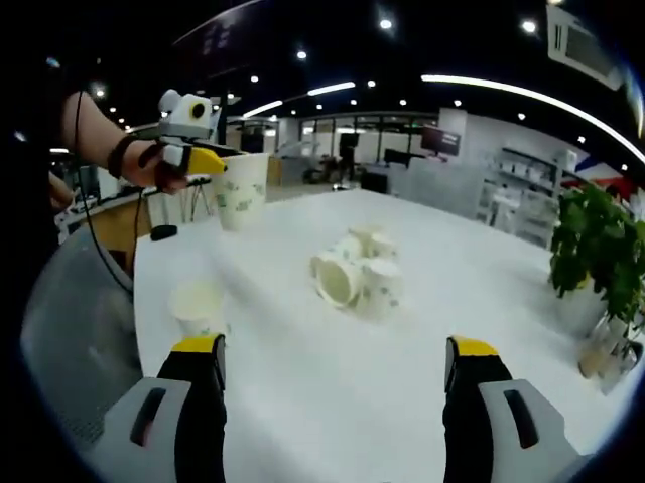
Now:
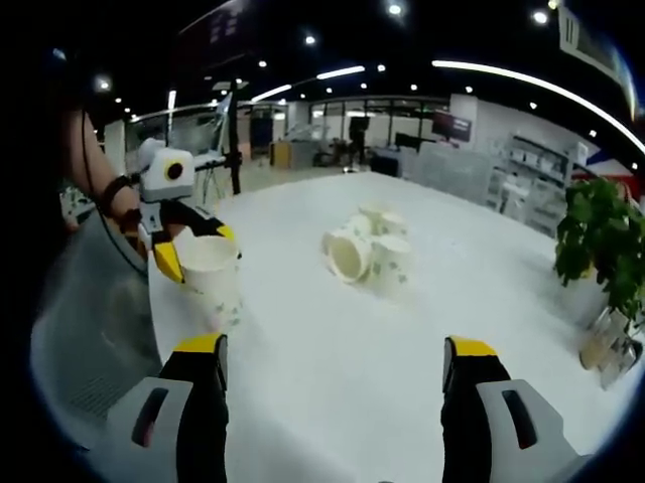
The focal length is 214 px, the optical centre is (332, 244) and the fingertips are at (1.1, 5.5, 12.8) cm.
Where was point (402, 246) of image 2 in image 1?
[393, 270]
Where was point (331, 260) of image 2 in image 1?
[319, 283]
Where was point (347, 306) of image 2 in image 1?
[336, 332]
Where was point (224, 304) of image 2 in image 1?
[209, 329]
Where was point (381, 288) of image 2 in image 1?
[372, 312]
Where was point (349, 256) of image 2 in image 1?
[338, 280]
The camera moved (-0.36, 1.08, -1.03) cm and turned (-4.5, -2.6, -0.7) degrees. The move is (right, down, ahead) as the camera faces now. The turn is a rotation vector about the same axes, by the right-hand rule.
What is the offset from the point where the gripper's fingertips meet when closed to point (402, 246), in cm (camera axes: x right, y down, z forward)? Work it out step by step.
Match in image 1: (393, 270)
Lens distortion: small
With the camera's turn undone = (393, 270) rotated by (4.5, 2.6, 0.7) degrees = (403, 254)
Shift in y = 254 - 246 = 8 px, too small to triangulate
Estimated depth: about 29.0 cm
Right of the camera: about 9.8 cm
Down from the camera: about 0.2 cm
Offset = (right, down, depth) - fingertips = (9.8, 0.2, 29.0) - (1.1, 5.5, 12.8) = (8.7, -5.3, 16.2) cm
Would closing now pinch that exact spot? no
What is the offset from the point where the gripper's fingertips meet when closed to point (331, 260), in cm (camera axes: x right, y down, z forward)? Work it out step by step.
Match in image 1: (319, 283)
Lens distortion: small
With the camera's turn undone = (319, 283) rotated by (4.5, 2.6, 0.7) degrees = (328, 266)
Shift in y = 266 - 260 = 6 px, too small to triangulate
Estimated depth: about 37.2 cm
Right of the camera: about -0.3 cm
Down from the camera: about 2.7 cm
Offset = (right, down, depth) - fingertips = (-0.3, 2.7, 37.2) - (1.1, 5.5, 12.8) = (-1.4, -2.8, 24.4) cm
Would closing now pinch that exact spot? no
